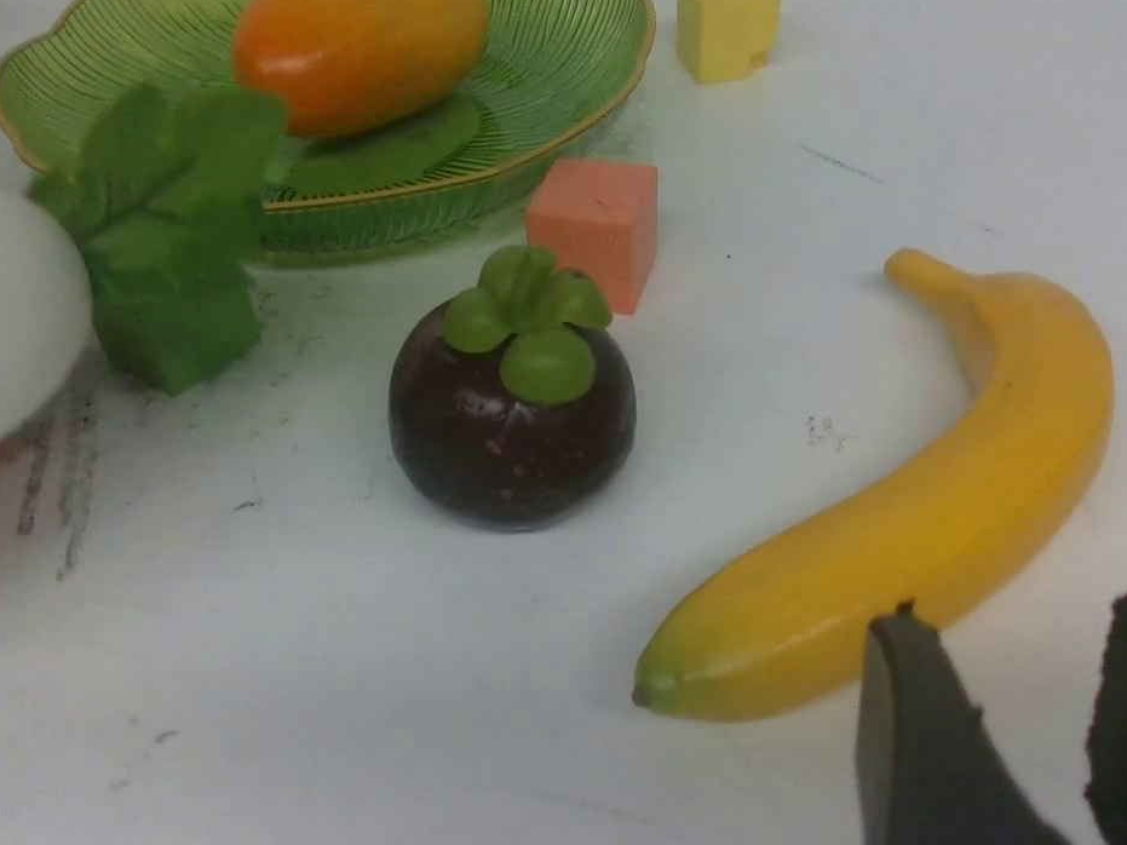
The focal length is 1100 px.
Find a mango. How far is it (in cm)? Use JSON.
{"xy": [358, 47], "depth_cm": 42.0}
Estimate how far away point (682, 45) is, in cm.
49.0
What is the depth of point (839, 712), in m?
0.25
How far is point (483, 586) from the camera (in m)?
0.28
